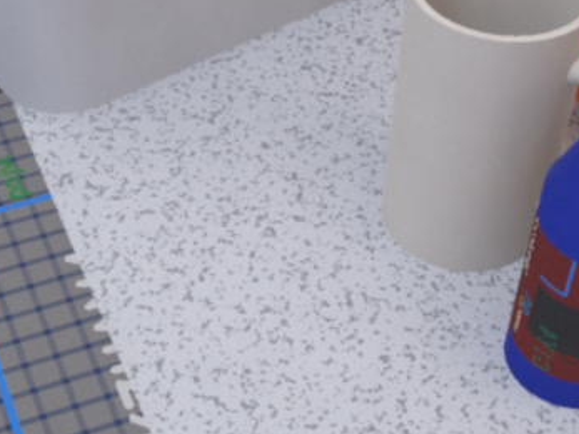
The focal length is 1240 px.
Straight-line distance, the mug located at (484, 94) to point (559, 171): 44 millimetres.
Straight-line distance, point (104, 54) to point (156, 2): 32 millimetres.
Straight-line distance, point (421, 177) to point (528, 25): 72 millimetres.
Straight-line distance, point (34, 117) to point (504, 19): 212 millimetres.
